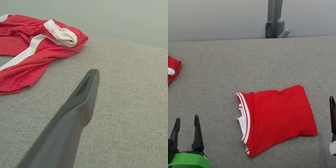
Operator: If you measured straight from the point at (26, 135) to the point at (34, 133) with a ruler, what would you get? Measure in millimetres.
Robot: 9 millimetres or so.
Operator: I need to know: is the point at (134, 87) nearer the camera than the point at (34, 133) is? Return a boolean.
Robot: False
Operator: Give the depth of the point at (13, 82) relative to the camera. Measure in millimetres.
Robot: It's roughly 283 millimetres from the lens.
